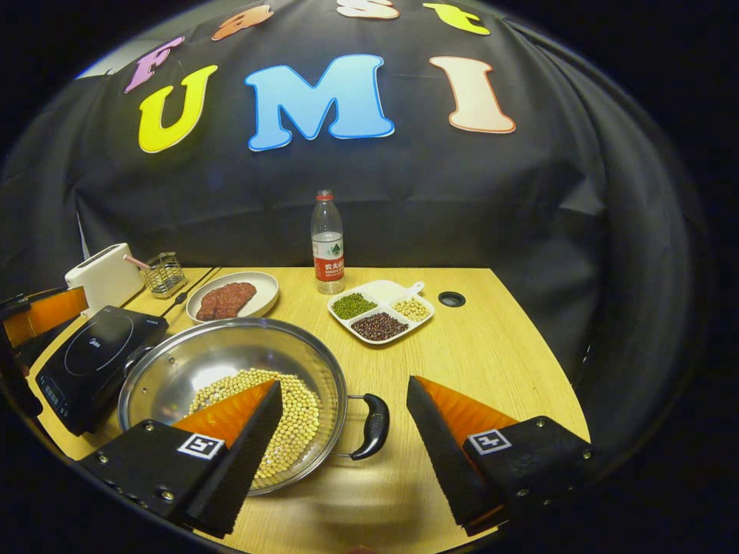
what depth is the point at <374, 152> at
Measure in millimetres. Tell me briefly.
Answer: In camera coordinates, the point at <374, 152> has a depth of 474 mm.
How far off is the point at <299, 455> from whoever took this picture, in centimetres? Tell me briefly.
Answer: The range from the camera to the point at <299, 455> is 17.2 cm.
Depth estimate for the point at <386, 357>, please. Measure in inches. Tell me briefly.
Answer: The point at <386, 357> is at a depth of 13.0 in.
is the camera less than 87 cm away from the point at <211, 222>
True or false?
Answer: true
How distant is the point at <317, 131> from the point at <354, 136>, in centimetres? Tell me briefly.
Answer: The distance from the point at <354, 136> to the point at <317, 131> is 8.4 cm.
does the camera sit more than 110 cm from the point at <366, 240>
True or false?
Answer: false
